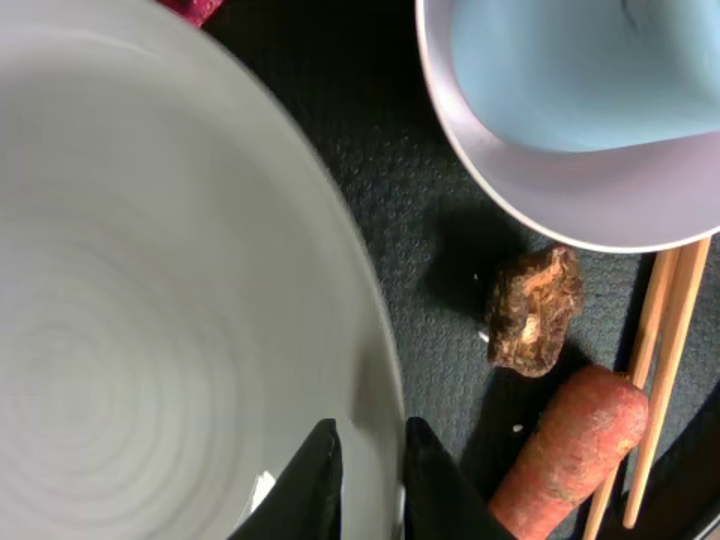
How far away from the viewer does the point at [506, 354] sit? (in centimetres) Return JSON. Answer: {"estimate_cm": 15.6}
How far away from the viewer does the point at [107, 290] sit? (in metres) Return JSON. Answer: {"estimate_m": 0.140}
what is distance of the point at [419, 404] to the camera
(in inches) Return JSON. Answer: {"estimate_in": 7.2}
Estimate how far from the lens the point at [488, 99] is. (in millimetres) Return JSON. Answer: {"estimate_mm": 139}
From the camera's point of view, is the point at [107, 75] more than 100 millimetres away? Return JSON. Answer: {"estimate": true}
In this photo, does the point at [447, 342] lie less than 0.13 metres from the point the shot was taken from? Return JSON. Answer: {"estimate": false}
